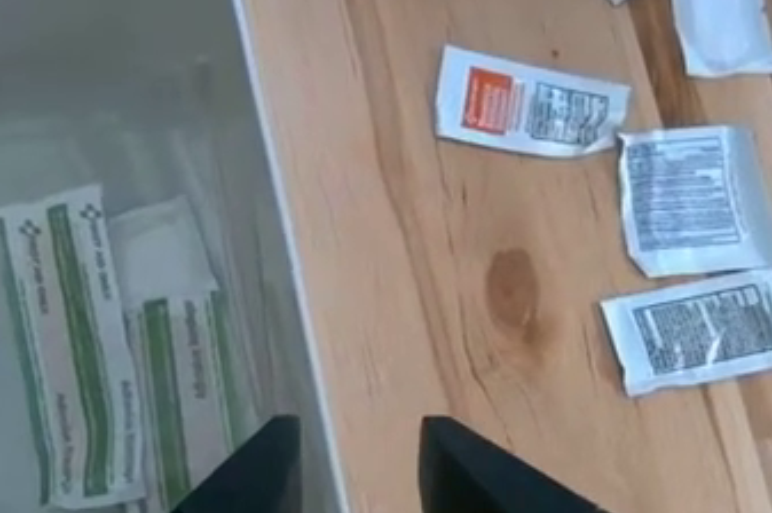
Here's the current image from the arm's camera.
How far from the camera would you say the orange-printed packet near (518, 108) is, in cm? 24.5 centimetres
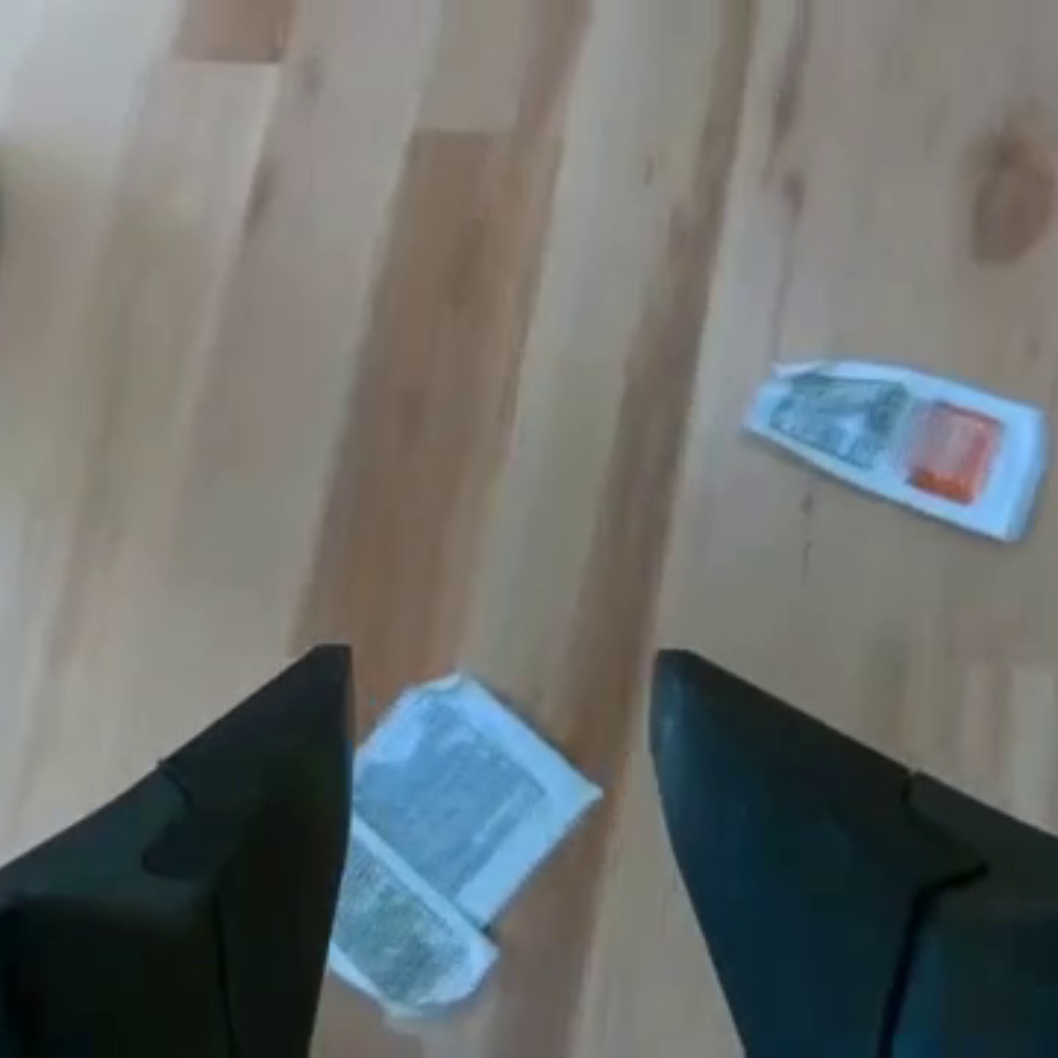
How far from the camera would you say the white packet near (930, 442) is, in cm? 21.9 centimetres
